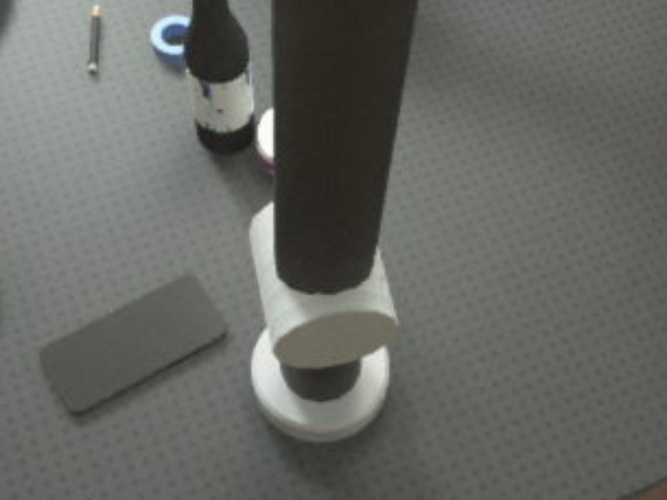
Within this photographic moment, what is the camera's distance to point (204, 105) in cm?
99.7

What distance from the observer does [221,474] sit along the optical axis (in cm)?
89.9

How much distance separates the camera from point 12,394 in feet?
3.060

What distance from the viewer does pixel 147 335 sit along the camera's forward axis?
95.4cm

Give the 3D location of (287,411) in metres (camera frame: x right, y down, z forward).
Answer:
(-0.039, 0.141, 0.891)

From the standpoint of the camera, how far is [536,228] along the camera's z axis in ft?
3.372

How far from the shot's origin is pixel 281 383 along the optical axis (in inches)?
35.60

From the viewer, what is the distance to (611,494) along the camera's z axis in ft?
2.933

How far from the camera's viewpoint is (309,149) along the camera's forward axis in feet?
1.864

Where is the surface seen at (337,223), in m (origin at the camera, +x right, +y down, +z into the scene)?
(0.003, -0.016, 0.630)

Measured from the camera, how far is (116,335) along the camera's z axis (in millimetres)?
953
